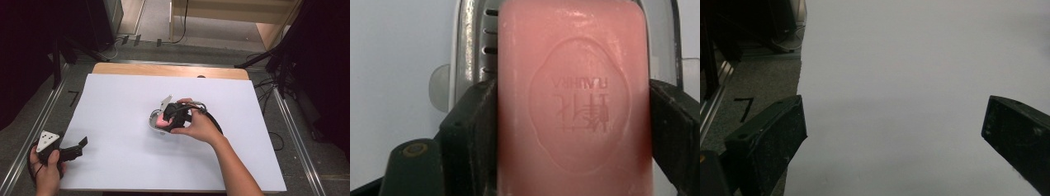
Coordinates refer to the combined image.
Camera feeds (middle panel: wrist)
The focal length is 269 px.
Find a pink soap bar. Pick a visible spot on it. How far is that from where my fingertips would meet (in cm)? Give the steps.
Where the fingertips would meet: at (570, 100), depth ≈ 11.2 cm
Pink soap bar: at (572, 106), depth ≈ 7.8 cm
Ahead = object depth − fingertip depth = 7.8 − 11.2 = -3.4 cm
Right of the fingertips ≈ -0.2 cm
Down from the fingertips ≈ 0.0 cm
Straight-line distance = √(ahead² + right² + down²) = √((-3.4)² + (-0.2)² + 0.0²) = 3.4 cm
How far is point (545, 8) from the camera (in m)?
0.08
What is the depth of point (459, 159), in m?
0.06
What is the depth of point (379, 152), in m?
0.14
